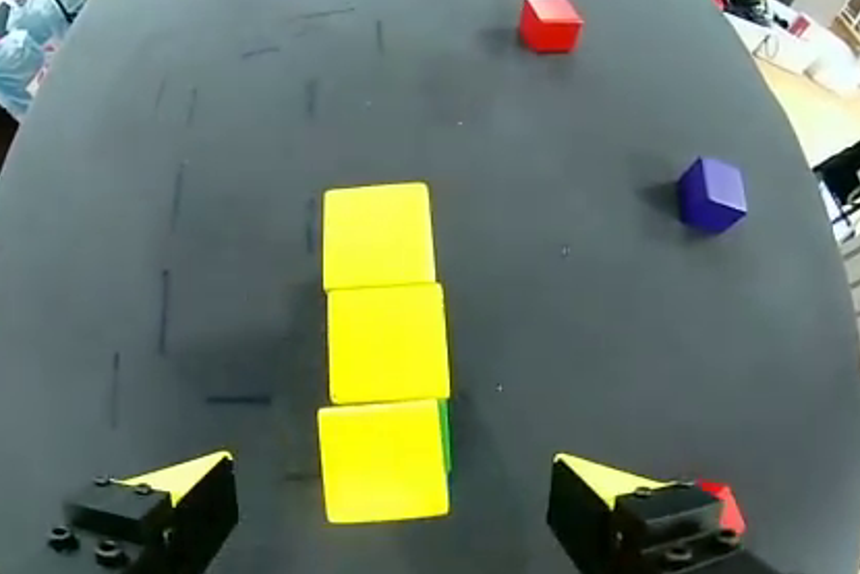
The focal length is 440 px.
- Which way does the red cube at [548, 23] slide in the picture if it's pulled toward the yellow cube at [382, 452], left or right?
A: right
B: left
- B: left
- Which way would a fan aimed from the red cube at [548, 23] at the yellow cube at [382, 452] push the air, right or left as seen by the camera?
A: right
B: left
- B: left
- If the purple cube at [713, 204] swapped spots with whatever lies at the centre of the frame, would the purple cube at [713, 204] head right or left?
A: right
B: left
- B: left
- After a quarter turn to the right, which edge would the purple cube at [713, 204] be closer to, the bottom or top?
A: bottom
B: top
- A: bottom
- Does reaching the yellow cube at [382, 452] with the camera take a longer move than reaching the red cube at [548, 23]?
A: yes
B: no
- B: no
